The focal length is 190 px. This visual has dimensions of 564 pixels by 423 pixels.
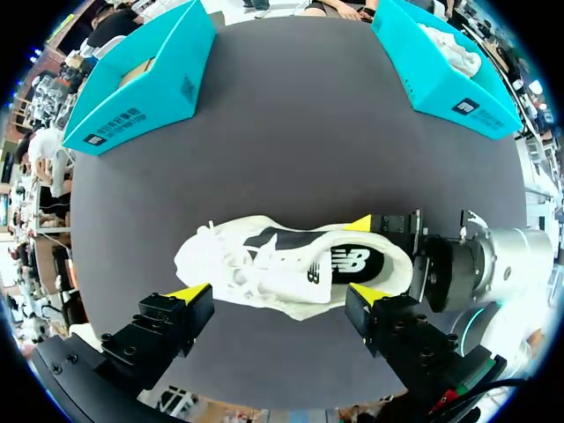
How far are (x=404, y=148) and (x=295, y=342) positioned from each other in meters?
0.368

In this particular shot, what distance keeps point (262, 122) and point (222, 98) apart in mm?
99

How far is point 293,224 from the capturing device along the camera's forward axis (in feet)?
0.855

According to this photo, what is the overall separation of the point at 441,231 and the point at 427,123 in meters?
0.204

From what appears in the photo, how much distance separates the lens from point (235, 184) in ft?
0.882

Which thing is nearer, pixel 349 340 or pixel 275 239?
pixel 275 239

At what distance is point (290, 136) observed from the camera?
0.864 feet

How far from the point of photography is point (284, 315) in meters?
0.259

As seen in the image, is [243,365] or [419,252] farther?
[243,365]

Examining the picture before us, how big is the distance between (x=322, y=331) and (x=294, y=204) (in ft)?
0.678

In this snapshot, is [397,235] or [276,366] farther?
[276,366]

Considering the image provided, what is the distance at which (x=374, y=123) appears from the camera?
0.826 feet

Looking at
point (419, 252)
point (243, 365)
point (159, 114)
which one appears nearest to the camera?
point (419, 252)

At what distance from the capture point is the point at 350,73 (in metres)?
0.256

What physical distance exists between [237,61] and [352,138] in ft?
0.911

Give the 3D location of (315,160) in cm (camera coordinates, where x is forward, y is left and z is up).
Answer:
(26.0, -5.0, 7.9)

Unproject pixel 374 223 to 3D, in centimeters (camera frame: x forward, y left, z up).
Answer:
(19.6, -10.9, -0.9)

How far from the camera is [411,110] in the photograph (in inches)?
9.64

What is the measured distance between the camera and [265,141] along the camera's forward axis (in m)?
0.266

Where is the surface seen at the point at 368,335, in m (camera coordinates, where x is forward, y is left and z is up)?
(0.071, -0.044, -0.059)

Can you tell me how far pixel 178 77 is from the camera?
202mm

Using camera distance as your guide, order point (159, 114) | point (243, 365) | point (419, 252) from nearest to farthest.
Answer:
1. point (419, 252)
2. point (159, 114)
3. point (243, 365)

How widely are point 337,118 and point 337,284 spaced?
0.244m
